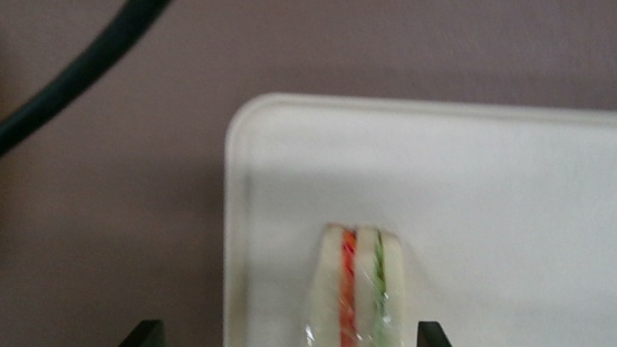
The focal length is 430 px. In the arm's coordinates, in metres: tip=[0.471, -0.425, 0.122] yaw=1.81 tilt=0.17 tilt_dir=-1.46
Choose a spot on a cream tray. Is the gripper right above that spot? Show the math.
Cream tray: at (547, 205)
Spot straight below the gripper: (335, 248)
Offset right in the picture ≈ 0.125 m
Offset up in the picture ≈ 0.028 m
Picture right, in the arm's axes = (cos(yaw), sin(yaw)) = (cos(1.81), sin(1.81)) = (-0.237, 0.972)
Picture up, in the arm's axes = (-sin(yaw), cos(yaw)) = (-0.972, -0.237)
Move = offset right · picture right + offset up · picture up = 0.125 · (-0.237, 0.972) + 0.028 · (-0.972, -0.237) = (-0.057, 0.115) m
Target = tip + move = (0.471, -0.425) + (-0.057, 0.115) = (0.414, -0.310) m
Length of the move = √((-0.057)² + 0.115²) = 0.128 m
Lined up (within 0.02 m)? 0.128 ≥ 0.02, so no
